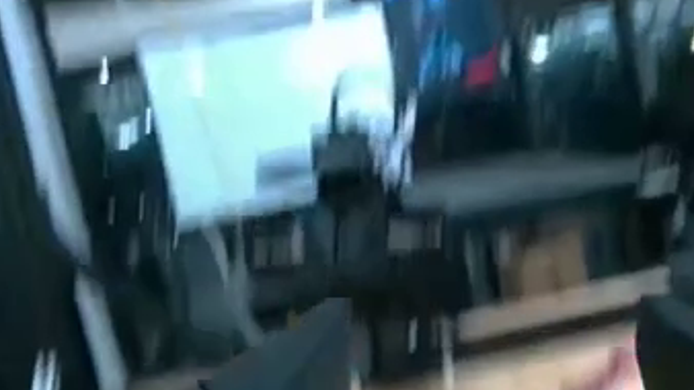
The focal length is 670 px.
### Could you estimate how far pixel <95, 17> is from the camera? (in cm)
334.5 cm

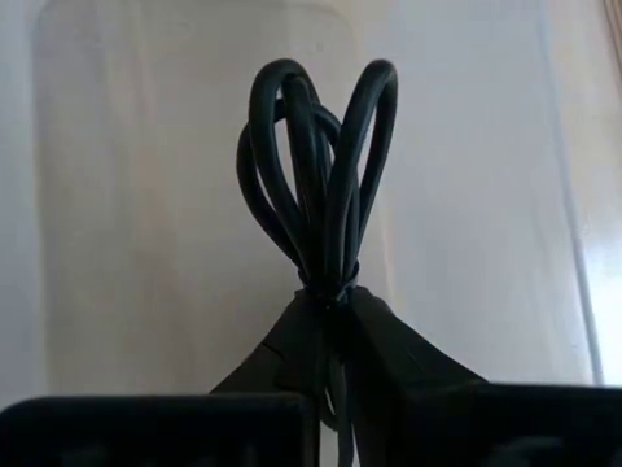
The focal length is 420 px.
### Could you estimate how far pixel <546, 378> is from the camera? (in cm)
17.0 cm

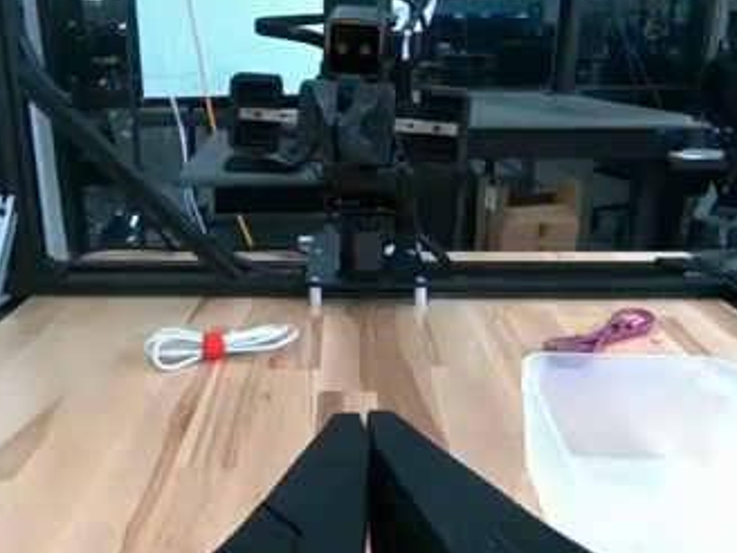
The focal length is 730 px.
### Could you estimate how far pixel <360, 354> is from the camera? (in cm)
62.1 cm

